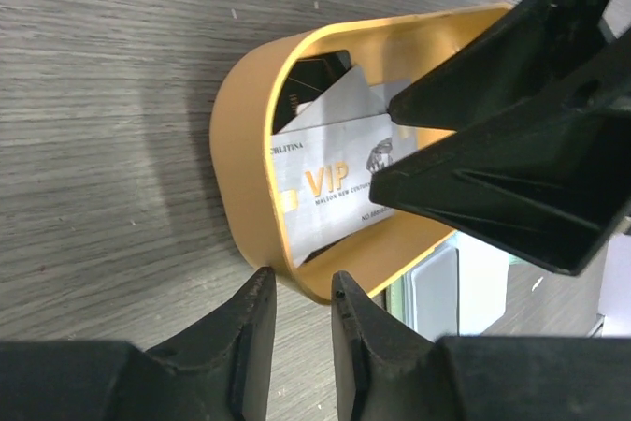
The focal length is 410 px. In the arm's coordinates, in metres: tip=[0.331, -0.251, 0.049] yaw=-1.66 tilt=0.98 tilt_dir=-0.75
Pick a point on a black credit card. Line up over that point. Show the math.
Black credit card: pixel (317, 70)
Spot straight below the gripper: (249, 259)
Offset right in the image ≈ 0.028 m
Offset up in the image ≈ 0.080 m
Image right, in the arm's axes = (cos(yaw), sin(yaw)) = (cos(-1.66), sin(-1.66)) = (-0.089, -0.996)
Image up, in the arm's axes = (-sin(yaw), cos(yaw)) = (0.996, -0.089)
Move = offset right · image right + offset up · image up = 0.028 · (-0.089, -0.996) + 0.080 · (0.996, -0.089) = (0.077, -0.035) m
Target = tip + move = (0.331, -0.251) + (0.077, -0.035) = (0.408, -0.286) m
Distance to move = √(0.077² + (-0.035)²) = 0.085 m
Lined up before the move (within 0.02 m)? 0.085 ≥ 0.02, so no
